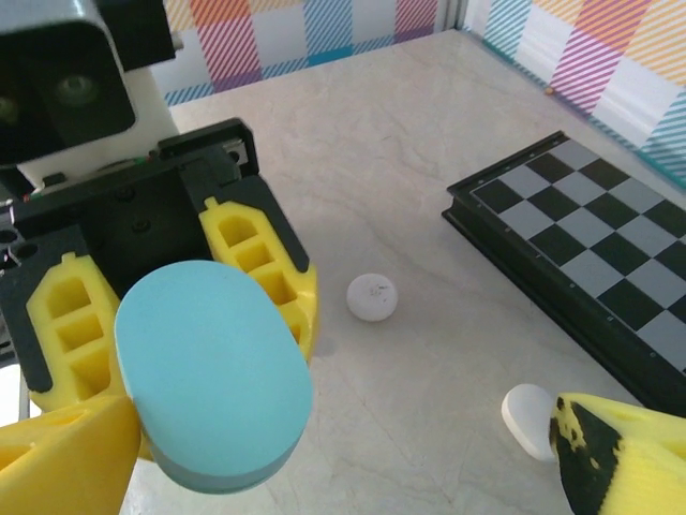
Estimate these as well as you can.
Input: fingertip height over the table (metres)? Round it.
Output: The tips are 0.27 metres up.
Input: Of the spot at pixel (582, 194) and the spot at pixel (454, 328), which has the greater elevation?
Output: It's the spot at pixel (582, 194).
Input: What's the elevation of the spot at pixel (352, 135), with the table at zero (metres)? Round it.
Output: It's 0.00 metres up.
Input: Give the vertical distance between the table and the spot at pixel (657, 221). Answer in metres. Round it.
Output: It's 0.04 metres up.
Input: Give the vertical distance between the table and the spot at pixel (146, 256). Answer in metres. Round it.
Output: It's 0.24 metres up.
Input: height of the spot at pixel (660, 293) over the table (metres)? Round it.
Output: It's 0.04 metres up.
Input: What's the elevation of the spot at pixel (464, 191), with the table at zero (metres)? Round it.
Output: It's 0.04 metres up.
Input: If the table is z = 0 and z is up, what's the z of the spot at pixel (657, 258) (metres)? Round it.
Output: Its height is 0.04 metres.
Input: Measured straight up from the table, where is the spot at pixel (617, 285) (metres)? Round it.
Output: Its height is 0.04 metres.
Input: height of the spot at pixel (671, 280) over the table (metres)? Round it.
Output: It's 0.04 metres up.
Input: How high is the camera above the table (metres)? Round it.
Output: It's 0.36 metres up.
